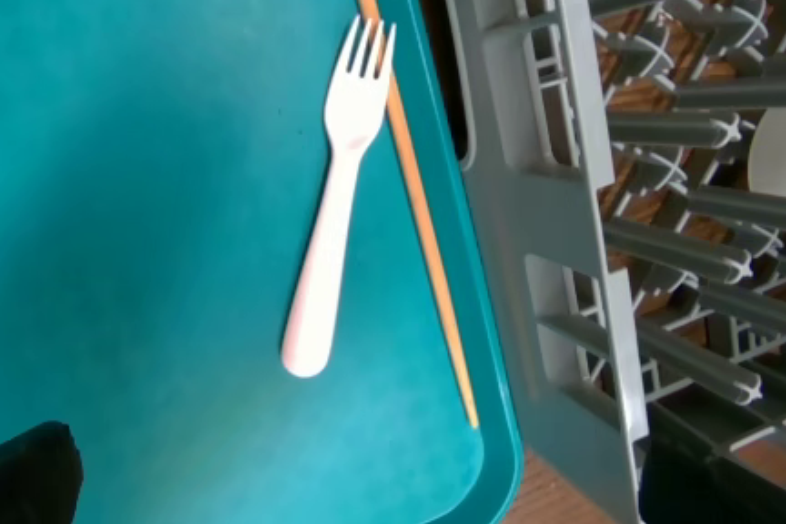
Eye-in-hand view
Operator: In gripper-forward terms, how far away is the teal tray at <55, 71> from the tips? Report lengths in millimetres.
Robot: 165 millimetres
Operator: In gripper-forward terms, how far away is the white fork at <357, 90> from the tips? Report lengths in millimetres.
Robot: 186 millimetres
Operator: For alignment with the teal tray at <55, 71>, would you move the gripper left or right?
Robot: Left
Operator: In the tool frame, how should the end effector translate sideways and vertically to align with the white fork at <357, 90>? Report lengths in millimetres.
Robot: Left by 2 millimetres and up by 20 millimetres
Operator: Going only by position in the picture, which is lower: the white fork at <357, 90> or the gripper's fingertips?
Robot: The gripper's fingertips
